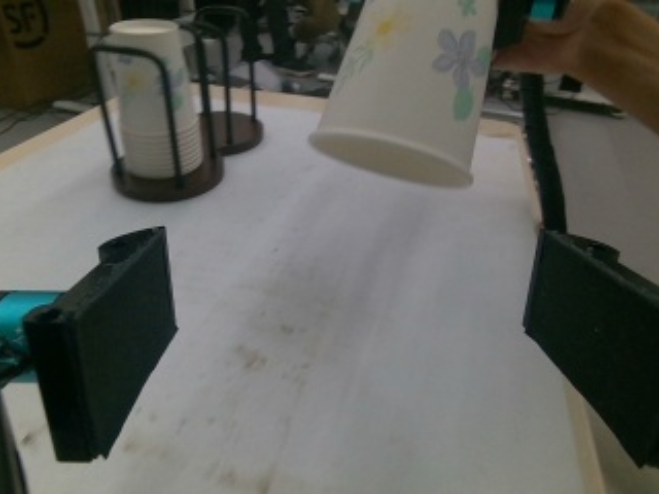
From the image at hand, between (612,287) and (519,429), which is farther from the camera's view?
(519,429)

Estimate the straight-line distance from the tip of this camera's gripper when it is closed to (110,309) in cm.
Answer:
5.9

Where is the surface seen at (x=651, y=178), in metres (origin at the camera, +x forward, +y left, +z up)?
(1.883, -1.319, 0.284)

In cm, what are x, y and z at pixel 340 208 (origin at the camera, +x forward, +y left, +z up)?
(41.9, -1.0, 3.6)

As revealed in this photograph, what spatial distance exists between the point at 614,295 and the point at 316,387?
190 mm

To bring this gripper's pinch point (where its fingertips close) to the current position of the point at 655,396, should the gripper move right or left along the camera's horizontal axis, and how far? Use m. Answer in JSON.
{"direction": "right", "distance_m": 0.043}

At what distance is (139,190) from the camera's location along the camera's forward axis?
389 mm

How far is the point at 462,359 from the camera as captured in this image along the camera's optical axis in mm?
269

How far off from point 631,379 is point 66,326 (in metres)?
0.085

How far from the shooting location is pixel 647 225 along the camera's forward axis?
60.74 inches

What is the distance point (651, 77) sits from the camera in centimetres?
30.2

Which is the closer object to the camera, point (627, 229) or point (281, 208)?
point (281, 208)

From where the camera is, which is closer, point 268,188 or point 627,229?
point 268,188

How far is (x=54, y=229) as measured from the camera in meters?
0.355

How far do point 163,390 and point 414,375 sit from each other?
140 millimetres

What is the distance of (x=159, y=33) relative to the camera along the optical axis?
1.125ft

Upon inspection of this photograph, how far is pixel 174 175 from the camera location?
408 mm

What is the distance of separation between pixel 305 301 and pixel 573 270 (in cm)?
22.7

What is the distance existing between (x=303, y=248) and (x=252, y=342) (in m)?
0.110

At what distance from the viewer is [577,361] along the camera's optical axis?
8.7 centimetres

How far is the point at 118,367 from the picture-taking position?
0.073 m

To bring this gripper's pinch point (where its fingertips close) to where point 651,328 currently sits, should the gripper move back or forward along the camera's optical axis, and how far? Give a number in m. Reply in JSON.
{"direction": "back", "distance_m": 0.044}

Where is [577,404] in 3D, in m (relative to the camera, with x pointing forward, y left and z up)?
(0.244, -0.132, -0.084)

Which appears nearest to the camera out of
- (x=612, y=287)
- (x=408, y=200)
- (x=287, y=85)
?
(x=612, y=287)

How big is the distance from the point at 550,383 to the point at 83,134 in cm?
54.7

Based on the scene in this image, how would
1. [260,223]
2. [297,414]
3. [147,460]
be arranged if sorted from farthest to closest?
[260,223] > [297,414] > [147,460]

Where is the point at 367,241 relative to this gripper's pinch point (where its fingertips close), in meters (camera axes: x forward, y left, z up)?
(0.260, -0.026, 0.011)
